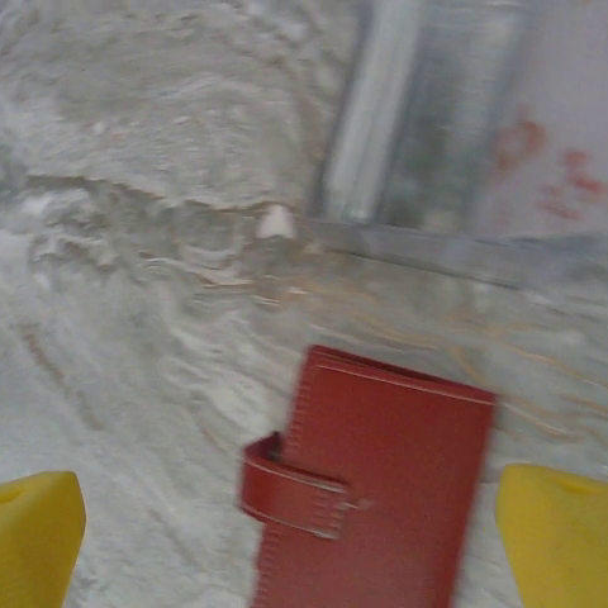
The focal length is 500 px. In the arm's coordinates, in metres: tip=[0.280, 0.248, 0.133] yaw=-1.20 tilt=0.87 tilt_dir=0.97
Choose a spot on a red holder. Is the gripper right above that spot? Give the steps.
Red holder: pixel (384, 469)
Going straight down, the gripper lands at: (438, 459)
Gap right in the picture ≈ -0.018 m
Gap up in the picture ≈ -0.004 m
Picture right, in the arm's axes = (cos(yaw), sin(yaw)) = (cos(-1.20), sin(-1.20)) = (0.362, -0.932)
Picture up, in the arm's axes = (-sin(yaw), cos(yaw)) = (0.932, 0.362)
Move = gap right × picture right + gap up × picture up = -0.018 × (0.362, -0.932) + (-0.004) × (0.932, 0.362) = (-0.010, 0.015) m
Goal = tip + move = (0.280, 0.248) + (-0.010, 0.015) = (0.270, 0.263) m
Length of the move = √((-0.010)² + 0.015²) = 0.018 m
Lined up (within 0.02 m)? 0.018 < 0.02, so yes
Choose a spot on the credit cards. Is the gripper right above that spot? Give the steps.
Credit cards: pixel (568, 120)
Going straight down, the gripper lands at: (438, 459)
Gap right in the picture ≈ 0.054 m
Gap up in the picture ≈ 0.092 m
Picture right, in the arm's axes = (cos(yaw), sin(yaw)) = (cos(-1.20), sin(-1.20)) = (0.362, -0.932)
Picture up, in the arm's axes = (-sin(yaw), cos(yaw)) = (0.932, 0.362)
Move = gap right × picture right + gap up × picture up = 0.054 × (0.362, -0.932) + 0.092 × (0.932, 0.362) = (0.105, -0.017) m
Goal = tip + move = (0.280, 0.248) + (0.105, -0.017) = (0.385, 0.231) m
Length of the move = √(0.105² + (-0.017)²) = 0.106 m
Lined up (within 0.02 m)? 0.106 ≥ 0.02, so no
